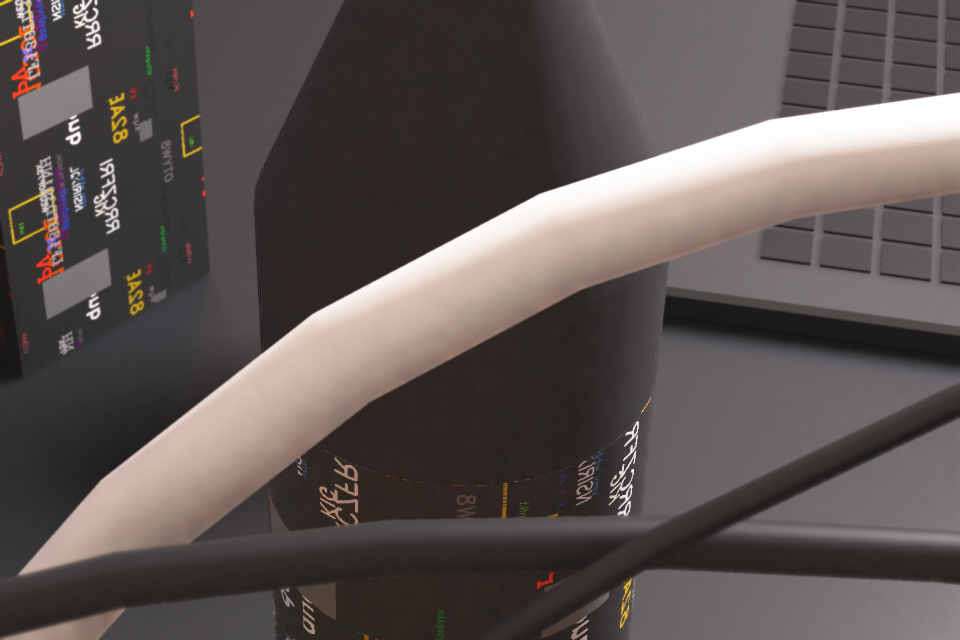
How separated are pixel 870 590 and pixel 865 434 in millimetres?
371

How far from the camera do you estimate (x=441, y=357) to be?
211 mm

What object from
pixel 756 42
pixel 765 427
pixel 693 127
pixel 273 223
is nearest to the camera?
pixel 273 223

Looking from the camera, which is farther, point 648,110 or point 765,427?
point 648,110

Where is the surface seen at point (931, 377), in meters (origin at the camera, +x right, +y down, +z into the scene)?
(0.139, 0.018, 0.623)

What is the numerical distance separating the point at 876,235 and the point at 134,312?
240mm

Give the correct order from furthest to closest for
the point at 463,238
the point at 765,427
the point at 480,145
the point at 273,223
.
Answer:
the point at 765,427, the point at 273,223, the point at 480,145, the point at 463,238

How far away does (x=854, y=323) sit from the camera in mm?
628

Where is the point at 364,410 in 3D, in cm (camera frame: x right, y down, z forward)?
(-2.0, 1.6, 35.4)

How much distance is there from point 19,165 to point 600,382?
267 millimetres

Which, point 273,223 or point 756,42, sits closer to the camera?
point 273,223

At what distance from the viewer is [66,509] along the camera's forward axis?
22.31 inches

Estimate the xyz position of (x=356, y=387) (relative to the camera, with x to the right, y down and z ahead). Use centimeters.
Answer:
(-1.3, 0.7, 20.9)

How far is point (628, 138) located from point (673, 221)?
13.7 cm

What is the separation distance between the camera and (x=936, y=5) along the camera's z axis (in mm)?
780

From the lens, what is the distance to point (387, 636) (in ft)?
1.267

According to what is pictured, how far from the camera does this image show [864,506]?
57.7cm

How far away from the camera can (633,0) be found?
77.8 cm

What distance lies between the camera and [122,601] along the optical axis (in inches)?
7.56

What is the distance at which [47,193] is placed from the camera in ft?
1.913

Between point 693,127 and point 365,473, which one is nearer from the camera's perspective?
point 365,473

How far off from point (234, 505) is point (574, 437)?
0.153 meters

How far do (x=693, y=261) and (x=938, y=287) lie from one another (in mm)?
77
